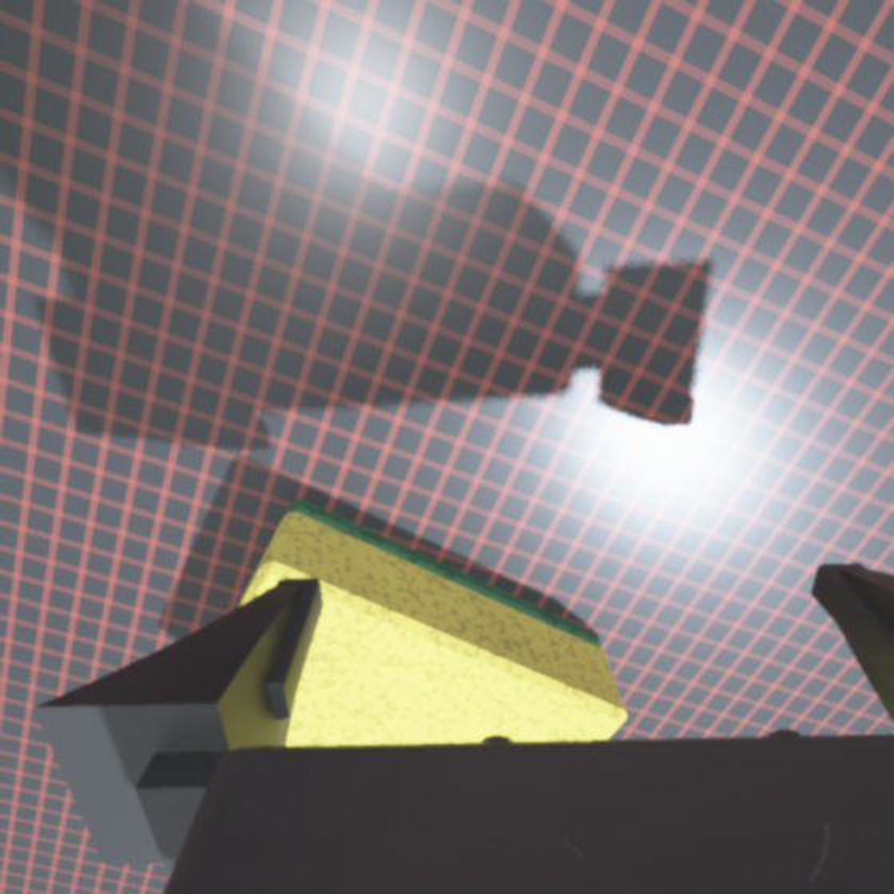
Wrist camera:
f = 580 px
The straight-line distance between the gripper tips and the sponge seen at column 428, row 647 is 4.0 cm.
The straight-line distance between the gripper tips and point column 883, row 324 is 10.3 cm.
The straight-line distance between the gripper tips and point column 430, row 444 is 5.3 cm.
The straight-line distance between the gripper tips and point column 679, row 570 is 6.8 cm.
